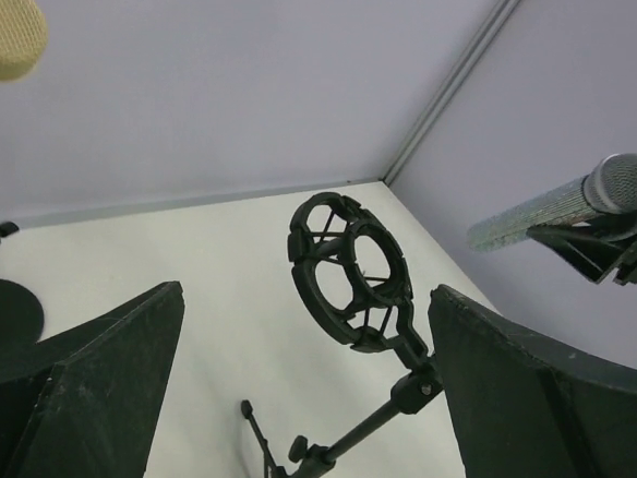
**If this image is rotated 90 degrees counterclockwise, would the mic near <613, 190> end up above or below the gripper?**
above

**Scanning sideways across the image, starting from which edge, right or left, would the round-based stand near <16, 322> turn up sooner?**
left

**Would a small move of the gripper to the camera's left take it farther from the mic?**
yes

